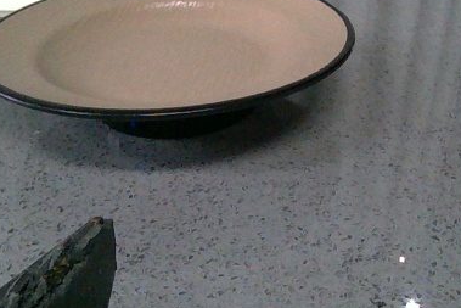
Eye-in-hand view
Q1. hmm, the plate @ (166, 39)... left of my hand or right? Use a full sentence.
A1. Relative to the gripper, the plate is on the left.

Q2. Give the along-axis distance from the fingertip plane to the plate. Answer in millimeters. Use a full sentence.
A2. Only counting the approach direction, the plate is forward of the fingertip plane by 261 mm.

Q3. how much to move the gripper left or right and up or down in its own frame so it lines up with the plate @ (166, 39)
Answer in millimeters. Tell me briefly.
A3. You'd move 79 mm left and 54 mm down.

